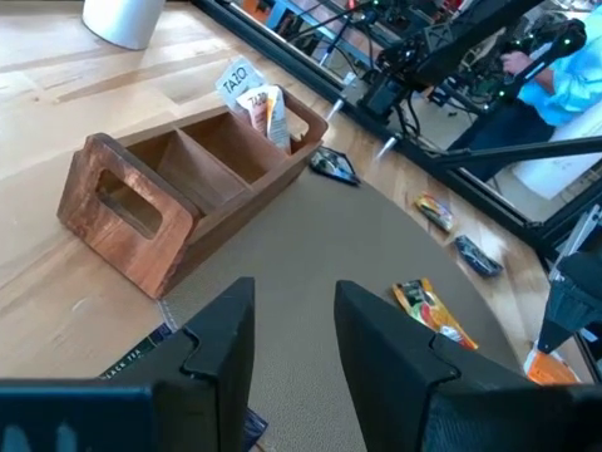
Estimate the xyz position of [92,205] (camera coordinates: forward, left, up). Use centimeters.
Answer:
(20.9, 11.2, 1.1)

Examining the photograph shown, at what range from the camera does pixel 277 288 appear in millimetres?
291

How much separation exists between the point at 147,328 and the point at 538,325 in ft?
1.55

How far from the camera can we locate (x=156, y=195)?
19.2 centimetres

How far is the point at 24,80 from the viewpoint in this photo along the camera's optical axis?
29.3cm

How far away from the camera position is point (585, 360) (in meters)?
0.50

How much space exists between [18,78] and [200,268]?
20.7 centimetres

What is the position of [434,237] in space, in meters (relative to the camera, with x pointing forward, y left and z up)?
(0.521, -0.165, -0.015)

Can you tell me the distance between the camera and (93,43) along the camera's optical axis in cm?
39.3

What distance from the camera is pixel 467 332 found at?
396 millimetres

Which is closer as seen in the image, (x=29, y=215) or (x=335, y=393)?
(x=29, y=215)

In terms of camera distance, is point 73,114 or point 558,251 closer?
point 73,114

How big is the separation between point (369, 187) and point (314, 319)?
267mm

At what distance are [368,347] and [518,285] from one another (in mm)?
555

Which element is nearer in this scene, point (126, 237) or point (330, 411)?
point (126, 237)

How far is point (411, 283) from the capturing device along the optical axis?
395 mm

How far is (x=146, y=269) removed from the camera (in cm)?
21.5
